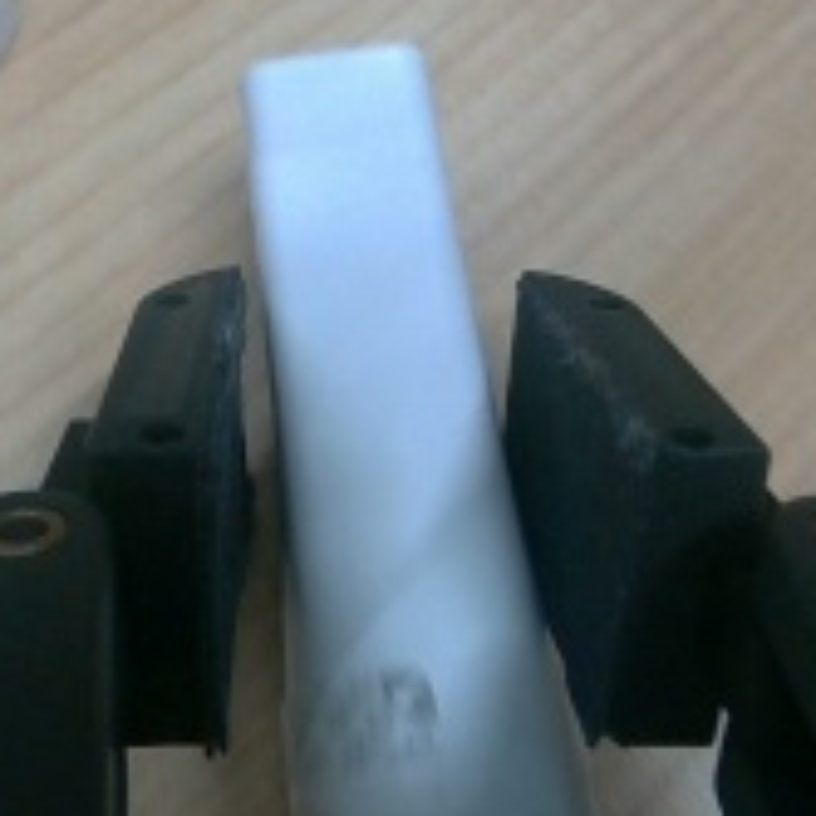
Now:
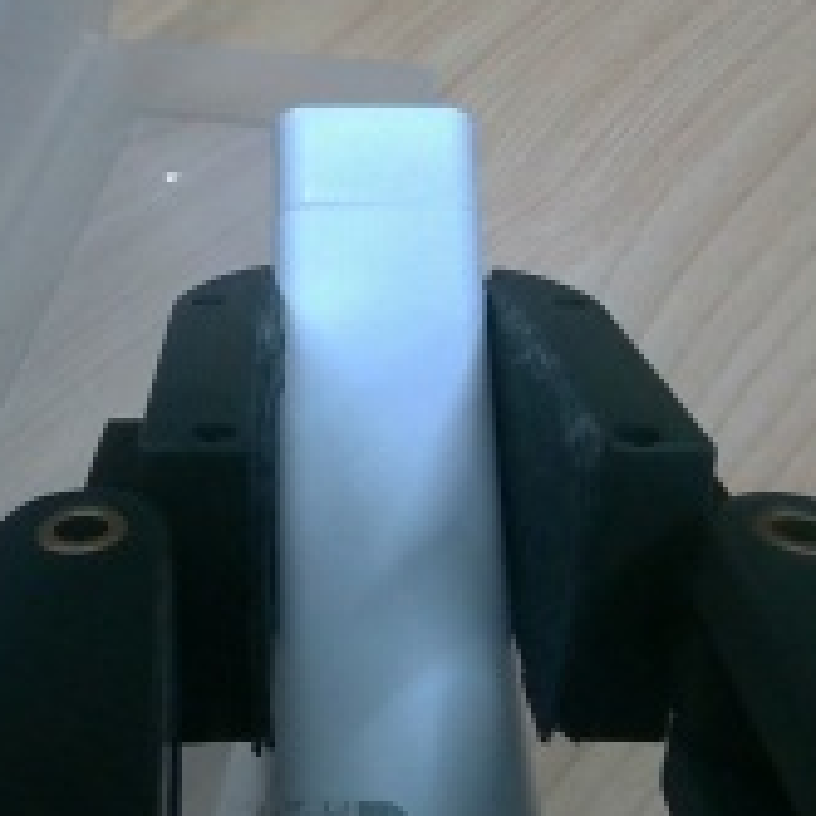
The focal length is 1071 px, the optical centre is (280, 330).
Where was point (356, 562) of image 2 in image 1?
moved
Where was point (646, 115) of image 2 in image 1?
out of view
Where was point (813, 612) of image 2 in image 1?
on the gripper
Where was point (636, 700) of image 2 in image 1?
on the gripper
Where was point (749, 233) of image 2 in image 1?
out of view
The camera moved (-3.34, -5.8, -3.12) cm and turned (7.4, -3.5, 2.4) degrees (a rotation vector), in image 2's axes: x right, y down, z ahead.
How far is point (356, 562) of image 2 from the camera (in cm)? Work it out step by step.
Match in image 1: it moved, so can't triangulate
Depth by eye ≈ 9.0 cm
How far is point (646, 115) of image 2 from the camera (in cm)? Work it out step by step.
Match in image 1: out of view, so can't triangulate
Depth by eye ≈ 22.1 cm
